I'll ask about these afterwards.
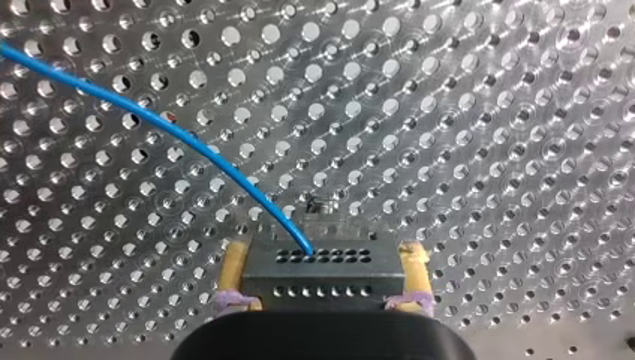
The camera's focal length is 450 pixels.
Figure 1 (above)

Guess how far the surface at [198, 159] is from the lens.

Roughly 0.252 meters.

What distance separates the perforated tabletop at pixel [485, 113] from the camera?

Roughly 0.241 meters.

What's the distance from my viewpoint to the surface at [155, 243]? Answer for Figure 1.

Roughly 0.275 meters.

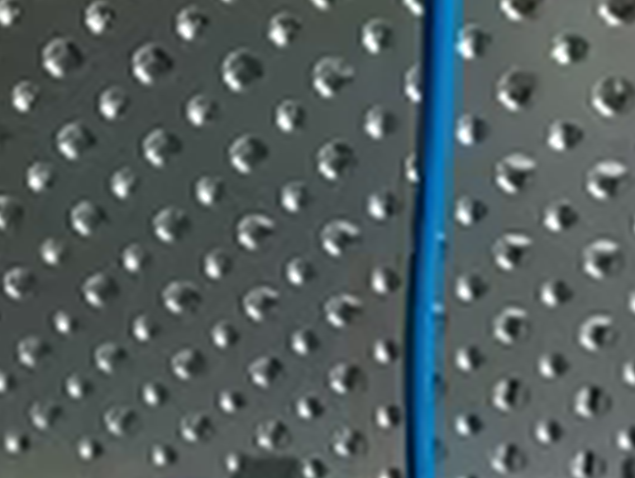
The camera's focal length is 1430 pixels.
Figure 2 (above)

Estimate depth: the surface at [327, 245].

Roughly 0.331 meters.

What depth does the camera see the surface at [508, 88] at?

Roughly 0.304 meters.

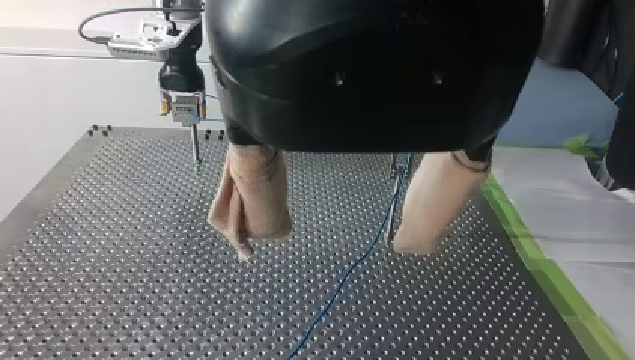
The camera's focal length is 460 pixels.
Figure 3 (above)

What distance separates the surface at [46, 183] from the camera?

Roughly 0.806 meters.

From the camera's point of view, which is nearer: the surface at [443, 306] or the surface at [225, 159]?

The surface at [443, 306].

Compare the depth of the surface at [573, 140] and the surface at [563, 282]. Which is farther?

The surface at [573, 140].

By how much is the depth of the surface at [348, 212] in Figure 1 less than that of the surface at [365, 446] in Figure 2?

0.093 meters.

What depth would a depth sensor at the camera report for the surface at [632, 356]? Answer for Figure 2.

Roughly 0.328 meters.

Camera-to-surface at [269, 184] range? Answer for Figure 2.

Roughly 0.325 meters.

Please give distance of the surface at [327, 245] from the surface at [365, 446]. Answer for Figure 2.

Roughly 0.059 meters.

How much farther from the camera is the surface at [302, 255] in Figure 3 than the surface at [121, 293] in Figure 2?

0.317 meters.

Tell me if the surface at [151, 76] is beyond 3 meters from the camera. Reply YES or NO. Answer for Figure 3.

NO.

